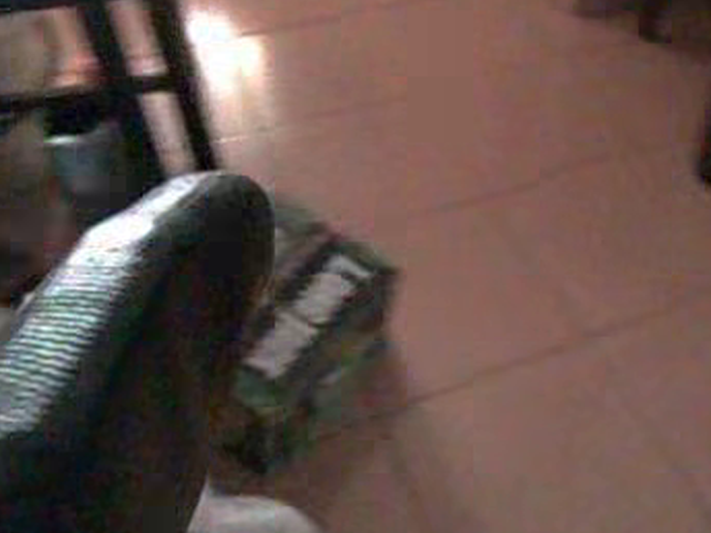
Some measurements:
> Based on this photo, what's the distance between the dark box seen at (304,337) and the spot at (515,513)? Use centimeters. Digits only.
28.1
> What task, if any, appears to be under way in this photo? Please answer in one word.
Unclear
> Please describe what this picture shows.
The blurry picture shows a large dark, rounded form with light striped highlights in front of a dark box-like object with pale patches, on a reddish tiled floor near a dark frame.
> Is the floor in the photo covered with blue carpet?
No, it is reddish tile.
